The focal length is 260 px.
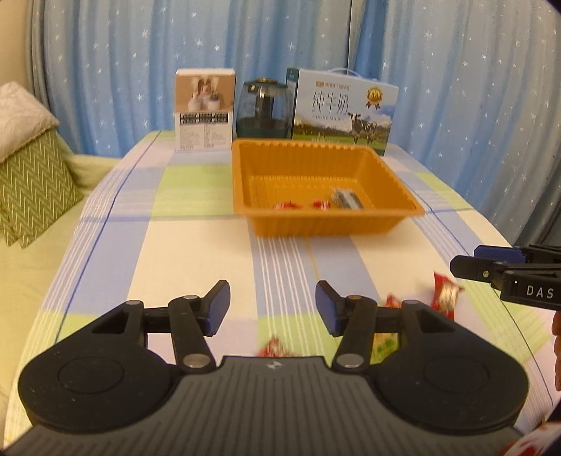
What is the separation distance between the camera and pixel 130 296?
0.841 feet

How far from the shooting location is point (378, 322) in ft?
0.290

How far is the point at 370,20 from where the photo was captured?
63.4cm

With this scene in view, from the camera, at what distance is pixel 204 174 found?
0.489 metres

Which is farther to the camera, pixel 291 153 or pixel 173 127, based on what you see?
pixel 173 127

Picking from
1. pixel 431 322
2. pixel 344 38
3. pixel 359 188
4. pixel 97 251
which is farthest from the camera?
pixel 344 38

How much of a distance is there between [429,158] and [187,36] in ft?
3.277

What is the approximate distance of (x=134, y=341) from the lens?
0.211 ft

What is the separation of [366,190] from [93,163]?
3.495 ft

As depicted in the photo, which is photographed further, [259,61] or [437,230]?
[259,61]

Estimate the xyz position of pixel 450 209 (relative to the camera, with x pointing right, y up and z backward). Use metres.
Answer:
(0.385, 0.028, -0.477)

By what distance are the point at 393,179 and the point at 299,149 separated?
0.177m

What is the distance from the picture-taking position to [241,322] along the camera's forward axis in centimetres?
25.2

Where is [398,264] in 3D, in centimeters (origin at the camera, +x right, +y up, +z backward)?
(17.8, -6.0, -34.0)

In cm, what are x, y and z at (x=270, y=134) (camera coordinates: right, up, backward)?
(-0.8, 20.1, -58.1)

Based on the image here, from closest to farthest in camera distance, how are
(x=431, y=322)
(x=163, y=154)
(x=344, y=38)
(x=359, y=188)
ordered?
1. (x=431, y=322)
2. (x=359, y=188)
3. (x=163, y=154)
4. (x=344, y=38)

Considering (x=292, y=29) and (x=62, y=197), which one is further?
(x=62, y=197)

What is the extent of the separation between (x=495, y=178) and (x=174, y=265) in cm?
128.2

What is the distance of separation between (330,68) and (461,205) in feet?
1.720

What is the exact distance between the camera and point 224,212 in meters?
0.397

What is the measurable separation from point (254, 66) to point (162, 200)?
616 mm

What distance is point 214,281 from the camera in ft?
0.954

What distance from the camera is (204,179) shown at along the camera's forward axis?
0.472 m
